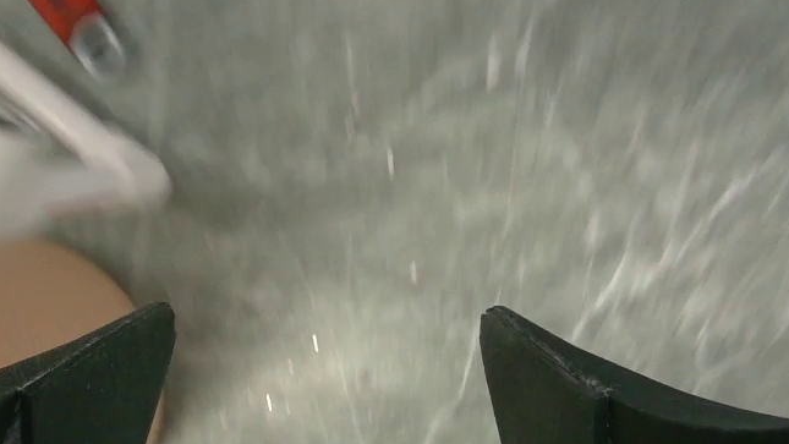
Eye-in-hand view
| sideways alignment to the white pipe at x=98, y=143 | 150 millimetres left |
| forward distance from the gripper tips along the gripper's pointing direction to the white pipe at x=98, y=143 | 179 millimetres |
